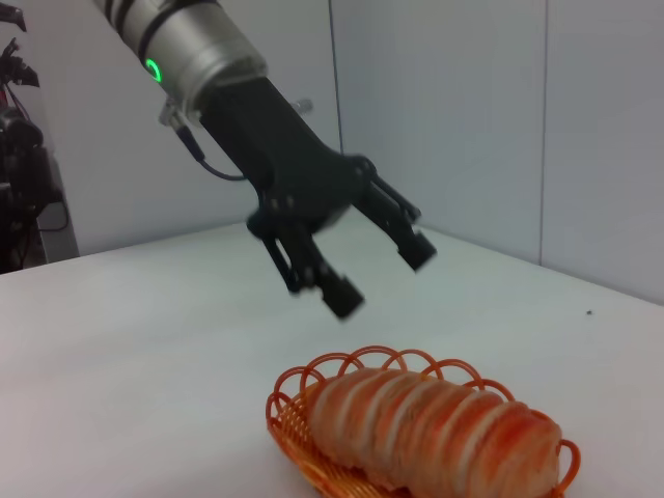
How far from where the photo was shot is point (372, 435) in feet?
1.037

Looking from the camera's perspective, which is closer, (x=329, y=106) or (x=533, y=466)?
(x=533, y=466)

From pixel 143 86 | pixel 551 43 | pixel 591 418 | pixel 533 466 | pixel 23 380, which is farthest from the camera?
pixel 143 86

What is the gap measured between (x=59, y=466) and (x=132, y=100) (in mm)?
577

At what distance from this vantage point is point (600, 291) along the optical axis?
23.62 inches

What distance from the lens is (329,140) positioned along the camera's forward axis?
39.69 inches

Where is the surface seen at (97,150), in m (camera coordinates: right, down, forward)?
(-0.325, -0.134, 0.851)

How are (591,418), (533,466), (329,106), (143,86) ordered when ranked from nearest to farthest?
(533,466) < (591,418) < (143,86) < (329,106)

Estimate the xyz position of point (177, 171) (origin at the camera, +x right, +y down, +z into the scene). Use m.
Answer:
(-0.232, -0.113, 0.906)

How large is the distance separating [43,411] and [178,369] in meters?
0.102

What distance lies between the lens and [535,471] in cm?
26.9

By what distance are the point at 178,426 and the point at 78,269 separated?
44.4 centimetres

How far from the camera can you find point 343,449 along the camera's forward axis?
12.96 inches

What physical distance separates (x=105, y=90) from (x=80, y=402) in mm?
499

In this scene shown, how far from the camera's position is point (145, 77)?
85.7 centimetres

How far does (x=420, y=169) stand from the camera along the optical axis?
32.97 inches

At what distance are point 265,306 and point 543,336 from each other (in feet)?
0.872

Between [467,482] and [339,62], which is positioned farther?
[339,62]

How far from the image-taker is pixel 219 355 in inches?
21.02

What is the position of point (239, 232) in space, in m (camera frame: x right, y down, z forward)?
(-0.145, -0.025, 0.910)

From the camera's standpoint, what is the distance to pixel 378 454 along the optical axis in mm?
311

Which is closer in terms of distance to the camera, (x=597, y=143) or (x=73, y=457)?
(x=73, y=457)

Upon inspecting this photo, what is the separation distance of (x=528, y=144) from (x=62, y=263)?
0.603 meters
